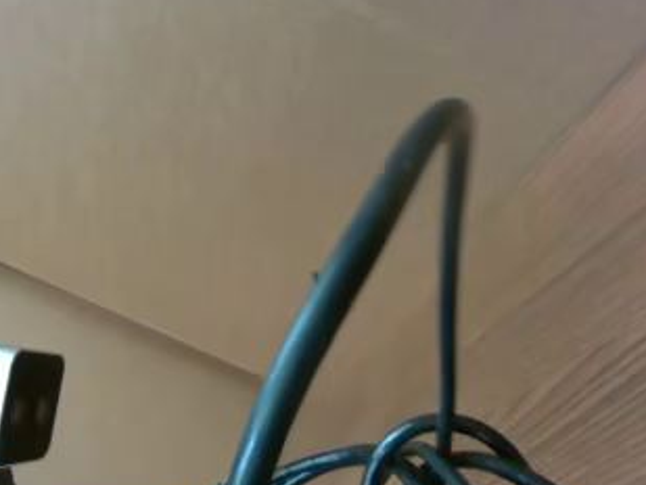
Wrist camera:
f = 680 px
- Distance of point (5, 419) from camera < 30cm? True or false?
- True
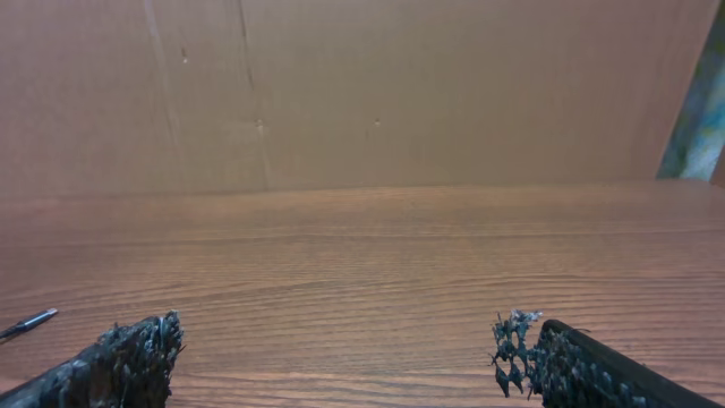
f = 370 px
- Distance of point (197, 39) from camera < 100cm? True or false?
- True
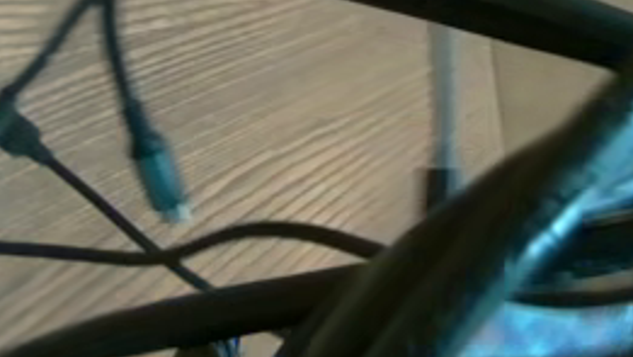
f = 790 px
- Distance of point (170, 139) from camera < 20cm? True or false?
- False
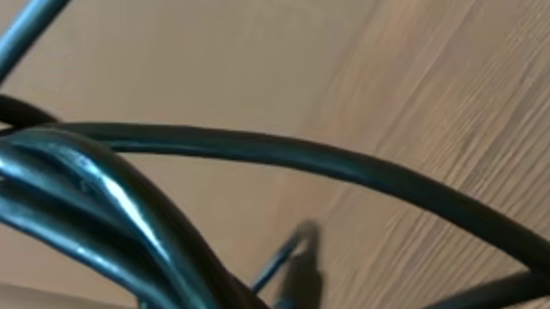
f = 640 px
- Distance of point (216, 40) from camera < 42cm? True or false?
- False
